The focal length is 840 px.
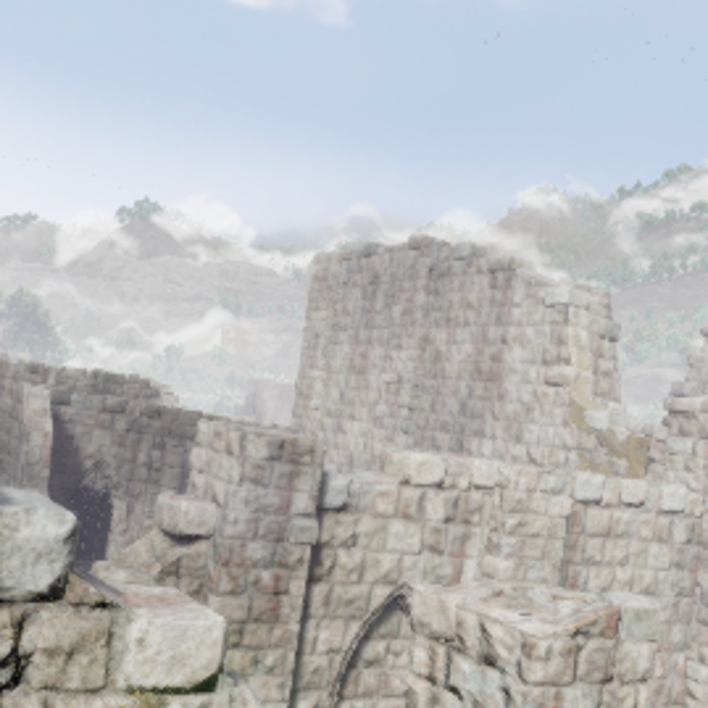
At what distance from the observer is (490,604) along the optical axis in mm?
6760

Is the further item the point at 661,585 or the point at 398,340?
the point at 398,340

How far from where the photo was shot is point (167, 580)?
10.1 meters

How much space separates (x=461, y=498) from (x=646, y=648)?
606 centimetres

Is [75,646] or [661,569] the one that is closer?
[75,646]

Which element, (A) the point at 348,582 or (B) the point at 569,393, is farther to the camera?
(B) the point at 569,393

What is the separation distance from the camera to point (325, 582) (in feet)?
37.4

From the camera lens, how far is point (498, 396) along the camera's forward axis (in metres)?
21.4

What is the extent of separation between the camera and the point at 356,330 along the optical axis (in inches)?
1060

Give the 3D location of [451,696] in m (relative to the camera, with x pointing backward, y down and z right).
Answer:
(-6.62, 2.66, 0.72)

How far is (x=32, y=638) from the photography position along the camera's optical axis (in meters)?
4.33

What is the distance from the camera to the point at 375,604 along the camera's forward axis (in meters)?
11.9

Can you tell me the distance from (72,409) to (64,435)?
2.54 feet

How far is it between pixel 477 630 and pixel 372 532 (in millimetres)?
5389

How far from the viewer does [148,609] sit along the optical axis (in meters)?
4.85

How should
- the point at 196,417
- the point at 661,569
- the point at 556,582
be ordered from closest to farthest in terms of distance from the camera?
the point at 556,582
the point at 661,569
the point at 196,417

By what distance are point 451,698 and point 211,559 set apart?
14.6 ft

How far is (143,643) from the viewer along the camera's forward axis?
4657 millimetres

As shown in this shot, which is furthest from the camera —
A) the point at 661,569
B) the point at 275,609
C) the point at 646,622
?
the point at 661,569

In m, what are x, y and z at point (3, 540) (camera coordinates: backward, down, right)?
(-4.20, 0.98, -1.82)

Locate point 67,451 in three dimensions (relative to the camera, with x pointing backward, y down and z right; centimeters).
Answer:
(-2333, 283, -825)

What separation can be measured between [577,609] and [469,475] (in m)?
6.24

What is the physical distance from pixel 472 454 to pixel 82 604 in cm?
1791
